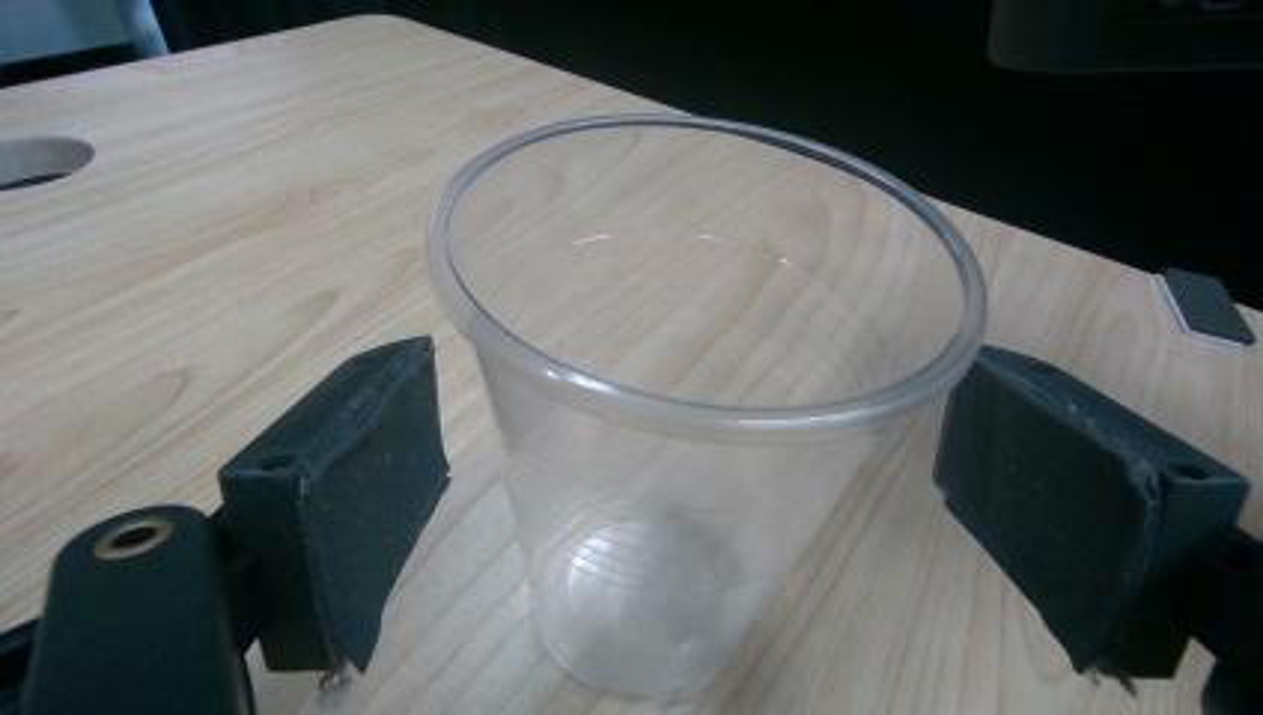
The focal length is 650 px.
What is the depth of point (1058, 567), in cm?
7.5
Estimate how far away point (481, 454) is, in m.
0.171
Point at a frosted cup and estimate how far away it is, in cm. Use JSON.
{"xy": [713, 421], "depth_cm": 6.0}
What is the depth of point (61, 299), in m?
0.204
